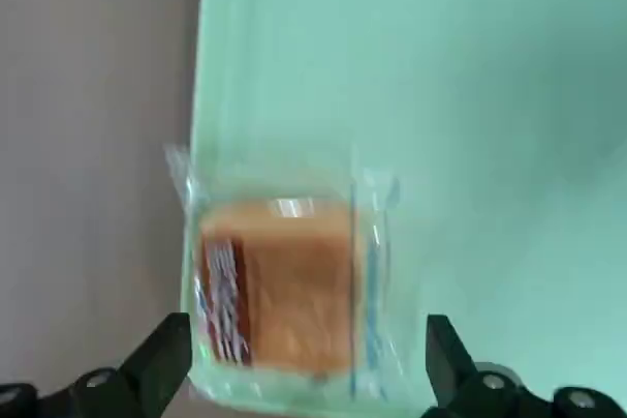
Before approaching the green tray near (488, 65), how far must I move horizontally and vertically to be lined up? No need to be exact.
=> Right: 84 mm / up: 106 mm
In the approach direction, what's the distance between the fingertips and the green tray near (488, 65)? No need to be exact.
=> 55 mm
